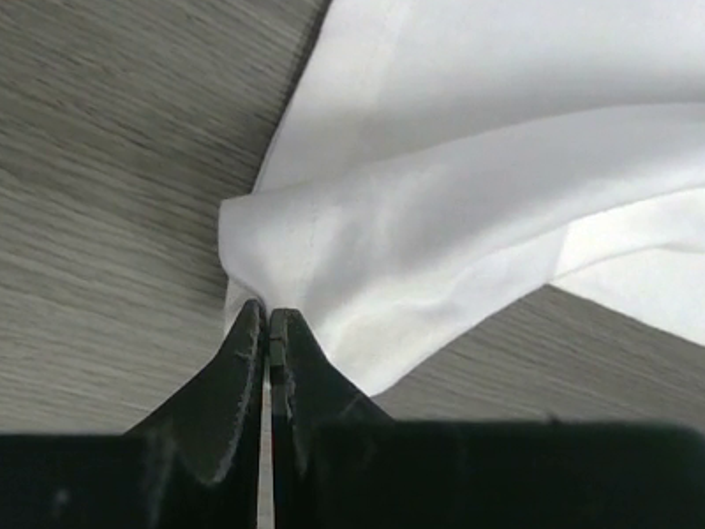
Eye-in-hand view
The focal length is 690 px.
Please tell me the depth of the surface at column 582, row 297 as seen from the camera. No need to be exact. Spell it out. Twenty-seven centimetres.
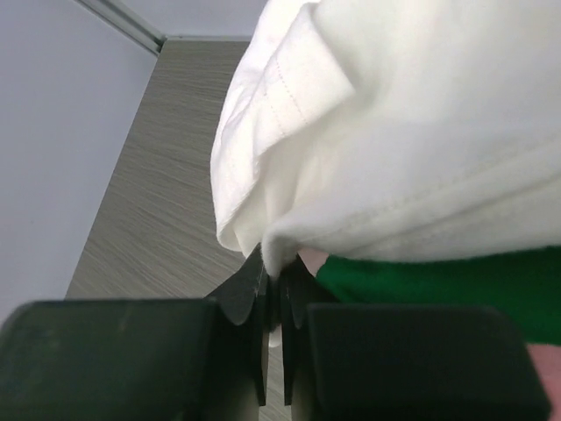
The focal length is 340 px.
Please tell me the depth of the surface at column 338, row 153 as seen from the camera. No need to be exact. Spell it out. Ten centimetres.
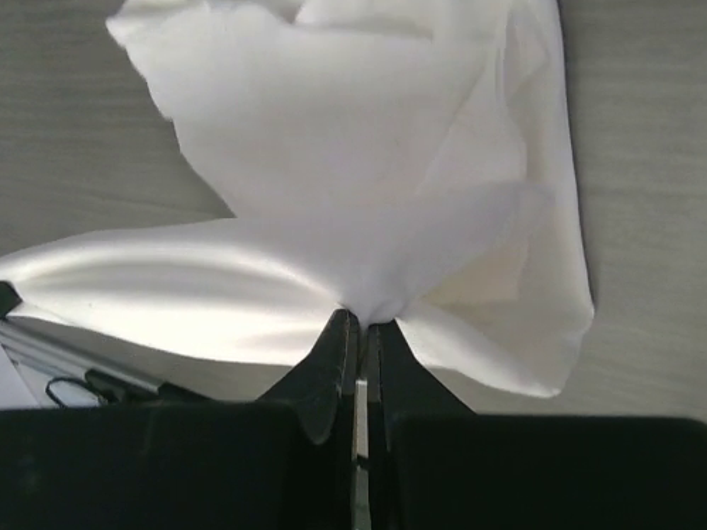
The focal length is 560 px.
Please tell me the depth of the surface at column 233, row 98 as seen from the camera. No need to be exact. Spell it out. Thirty-four centimetres.
